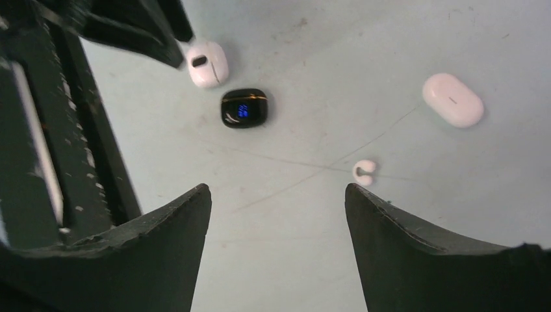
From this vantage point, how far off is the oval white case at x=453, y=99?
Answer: 11.3 in
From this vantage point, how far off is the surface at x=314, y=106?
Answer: 12.7 in
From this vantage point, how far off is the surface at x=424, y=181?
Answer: 11.7 in
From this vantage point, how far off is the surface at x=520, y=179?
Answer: 11.4 in
